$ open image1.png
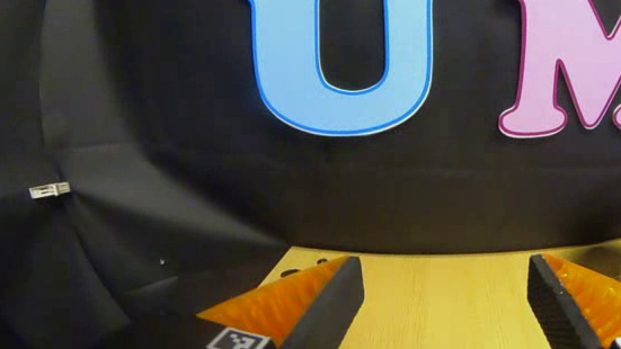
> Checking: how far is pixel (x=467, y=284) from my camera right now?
Roughly 59.5 centimetres.
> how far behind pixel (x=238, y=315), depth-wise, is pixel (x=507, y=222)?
About 43.0 centimetres.
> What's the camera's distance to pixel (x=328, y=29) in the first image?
Close to 48.6 centimetres.
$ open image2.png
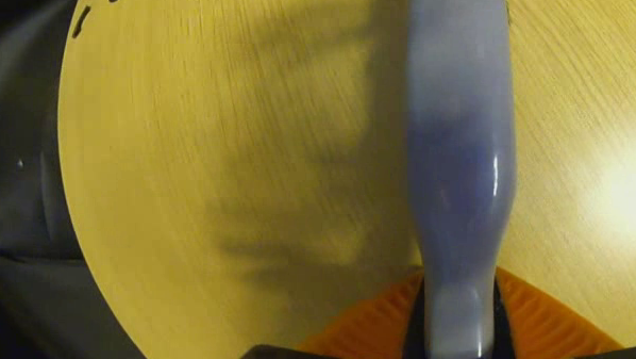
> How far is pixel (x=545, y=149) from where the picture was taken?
Roughly 13.3 centimetres from the viewpoint.
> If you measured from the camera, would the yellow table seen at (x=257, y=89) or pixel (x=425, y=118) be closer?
That would be pixel (x=425, y=118).
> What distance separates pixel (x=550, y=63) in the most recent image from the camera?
Close to 12.9 centimetres.
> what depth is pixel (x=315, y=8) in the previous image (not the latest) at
Looks like 47.3 centimetres.
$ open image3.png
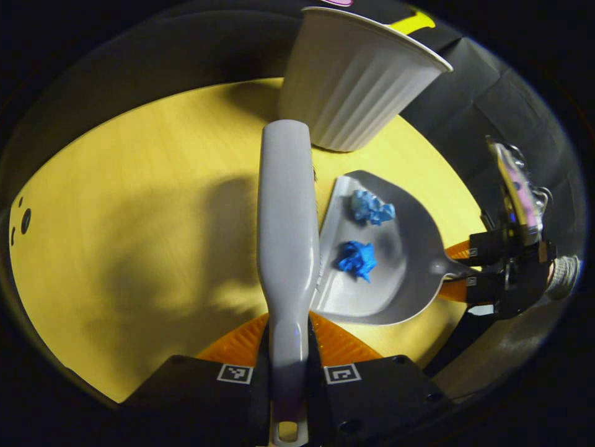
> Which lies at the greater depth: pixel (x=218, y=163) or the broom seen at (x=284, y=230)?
That's pixel (x=218, y=163).
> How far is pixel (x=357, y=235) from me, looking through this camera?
That's 25.6 centimetres.
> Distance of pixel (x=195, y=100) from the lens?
27.0 centimetres or so.
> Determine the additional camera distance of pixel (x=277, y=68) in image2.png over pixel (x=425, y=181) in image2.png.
Around 9.3 centimetres, I think.
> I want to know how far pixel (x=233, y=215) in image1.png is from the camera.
Close to 68.3 centimetres.
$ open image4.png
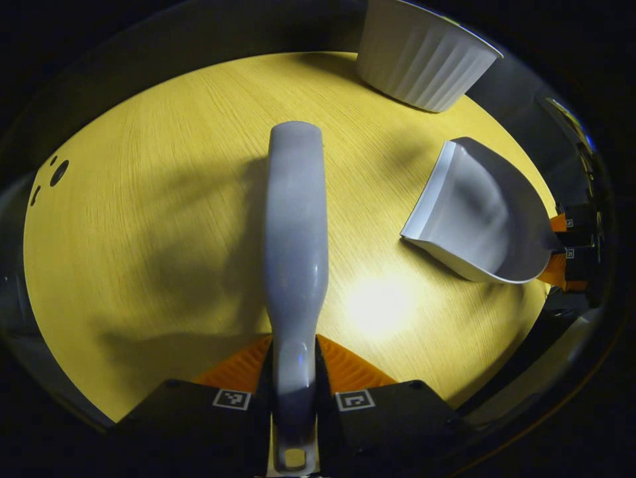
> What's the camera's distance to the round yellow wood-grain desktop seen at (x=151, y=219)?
14.4 centimetres or so.
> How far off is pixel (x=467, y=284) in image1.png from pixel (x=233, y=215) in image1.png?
Roughly 44.7 centimetres in a straight line.
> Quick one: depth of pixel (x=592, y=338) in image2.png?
About 7.0 centimetres from the camera.
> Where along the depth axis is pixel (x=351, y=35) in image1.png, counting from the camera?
It's roughly 47.9 centimetres from the lens.
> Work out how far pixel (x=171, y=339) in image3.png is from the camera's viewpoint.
Pixel (x=171, y=339) in image3.png sits about 14.9 centimetres away.
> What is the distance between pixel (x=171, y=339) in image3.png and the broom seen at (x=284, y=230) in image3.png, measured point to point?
Estimated: 19.6 centimetres.
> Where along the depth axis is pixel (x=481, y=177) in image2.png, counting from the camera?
Estimated at 9.3 centimetres.
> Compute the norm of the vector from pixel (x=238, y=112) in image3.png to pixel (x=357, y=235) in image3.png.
That's roughly 30.1 centimetres.
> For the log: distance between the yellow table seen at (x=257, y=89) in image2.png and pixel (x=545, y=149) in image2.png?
It's about 16.7 centimetres.
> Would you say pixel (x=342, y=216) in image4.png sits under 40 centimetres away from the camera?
Yes
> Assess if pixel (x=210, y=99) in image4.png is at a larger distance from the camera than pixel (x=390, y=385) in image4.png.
Yes
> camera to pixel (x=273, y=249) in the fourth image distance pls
The depth is 10.8 centimetres.
